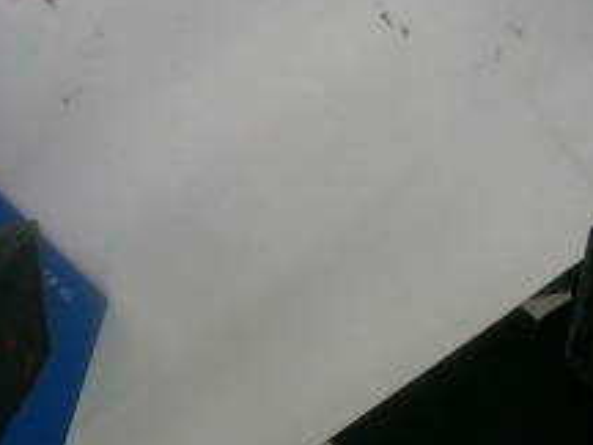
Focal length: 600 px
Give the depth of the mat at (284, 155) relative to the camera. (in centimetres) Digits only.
30.3
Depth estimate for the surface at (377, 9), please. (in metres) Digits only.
0.289
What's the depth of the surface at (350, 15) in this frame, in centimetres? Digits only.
28.8
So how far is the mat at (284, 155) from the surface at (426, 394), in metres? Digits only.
0.266
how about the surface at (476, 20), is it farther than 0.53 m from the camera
no
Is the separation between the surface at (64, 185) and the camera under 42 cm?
yes
